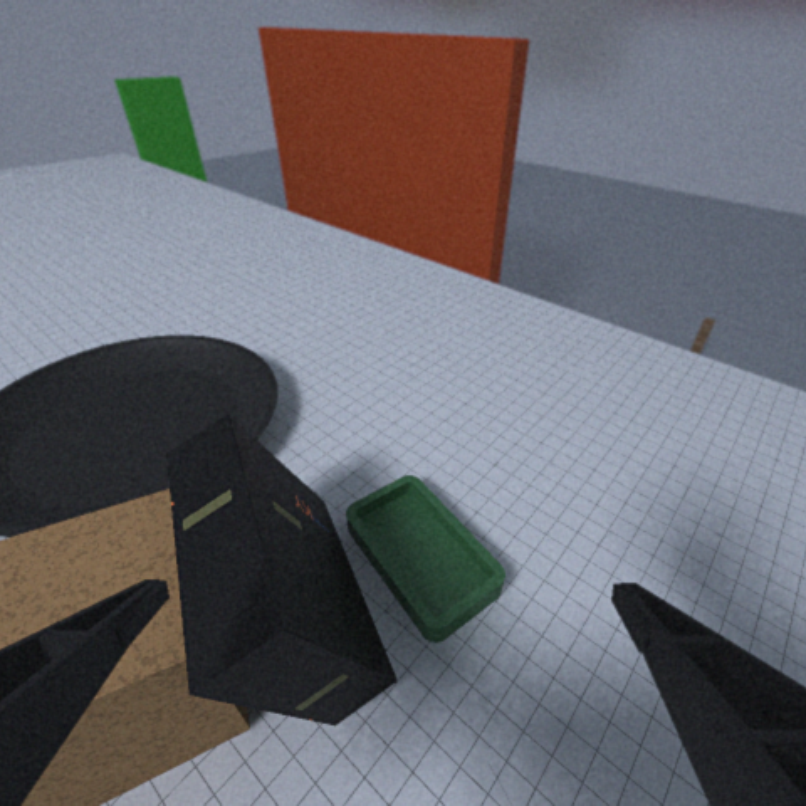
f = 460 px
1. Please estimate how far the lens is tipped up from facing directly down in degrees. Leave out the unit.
51
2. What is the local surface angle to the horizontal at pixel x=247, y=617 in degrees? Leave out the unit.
23
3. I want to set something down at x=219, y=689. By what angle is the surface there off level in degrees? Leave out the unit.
90
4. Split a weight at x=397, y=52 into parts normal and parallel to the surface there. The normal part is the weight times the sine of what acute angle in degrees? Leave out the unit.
0
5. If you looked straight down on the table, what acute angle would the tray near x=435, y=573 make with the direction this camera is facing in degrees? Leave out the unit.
34
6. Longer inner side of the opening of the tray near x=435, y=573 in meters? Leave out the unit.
0.06
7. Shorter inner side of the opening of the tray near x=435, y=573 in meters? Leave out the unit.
0.03
